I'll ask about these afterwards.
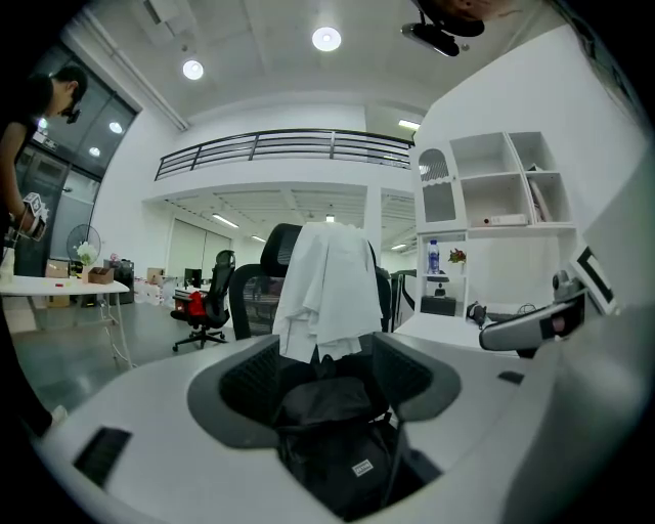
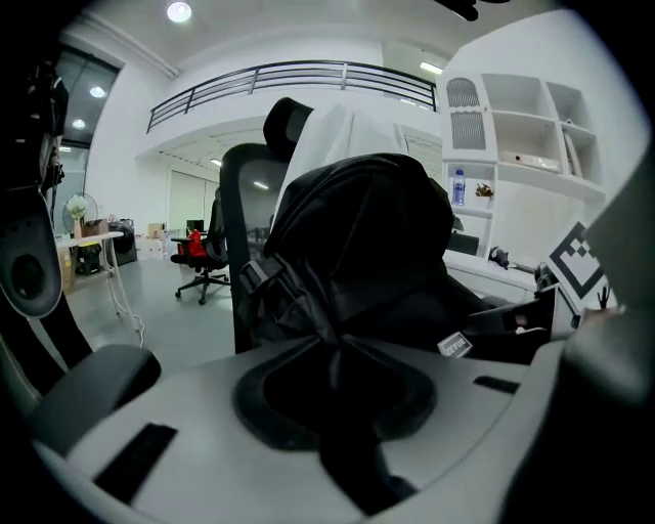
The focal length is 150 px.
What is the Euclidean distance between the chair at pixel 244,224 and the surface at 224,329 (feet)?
3.7 feet
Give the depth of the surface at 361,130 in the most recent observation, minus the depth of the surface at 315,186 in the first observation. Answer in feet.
-7.1 feet
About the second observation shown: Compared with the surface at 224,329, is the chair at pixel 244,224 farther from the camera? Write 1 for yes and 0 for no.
0
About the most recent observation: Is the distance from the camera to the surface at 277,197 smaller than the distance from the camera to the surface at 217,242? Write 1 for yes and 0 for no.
1
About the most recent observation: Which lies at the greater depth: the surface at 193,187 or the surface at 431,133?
The surface at 193,187
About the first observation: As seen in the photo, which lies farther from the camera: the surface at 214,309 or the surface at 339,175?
The surface at 339,175
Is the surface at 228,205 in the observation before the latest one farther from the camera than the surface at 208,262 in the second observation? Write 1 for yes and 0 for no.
1
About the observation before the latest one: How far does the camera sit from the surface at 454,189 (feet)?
2.4 feet
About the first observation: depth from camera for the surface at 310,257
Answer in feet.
1.3 feet
